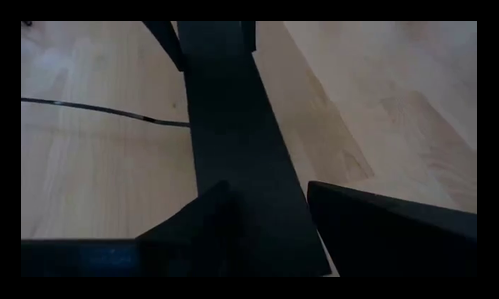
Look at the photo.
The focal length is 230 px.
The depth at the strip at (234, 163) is 114 mm.
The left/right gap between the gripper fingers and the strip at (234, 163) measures 18 mm to the left.
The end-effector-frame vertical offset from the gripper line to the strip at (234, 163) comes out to 11 mm up.
